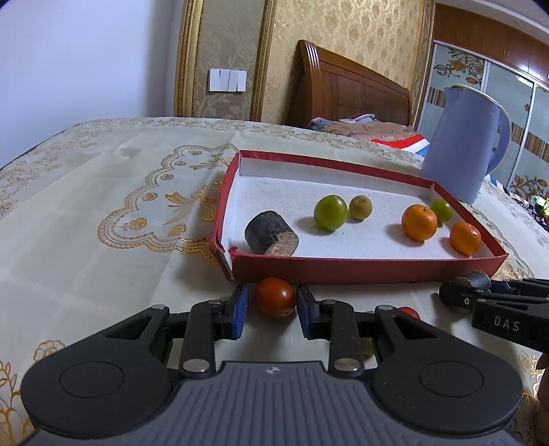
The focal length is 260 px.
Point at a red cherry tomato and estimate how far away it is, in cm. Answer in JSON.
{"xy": [275, 296], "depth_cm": 14.1}
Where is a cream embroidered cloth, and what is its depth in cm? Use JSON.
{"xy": [103, 178], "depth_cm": 28.1}
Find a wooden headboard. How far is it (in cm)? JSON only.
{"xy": [343, 86], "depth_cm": 129.7}
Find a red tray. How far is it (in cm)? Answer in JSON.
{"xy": [360, 266], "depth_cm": 17.3}
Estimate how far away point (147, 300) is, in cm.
15.3
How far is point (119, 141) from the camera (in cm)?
40.9
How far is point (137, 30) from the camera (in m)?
0.584
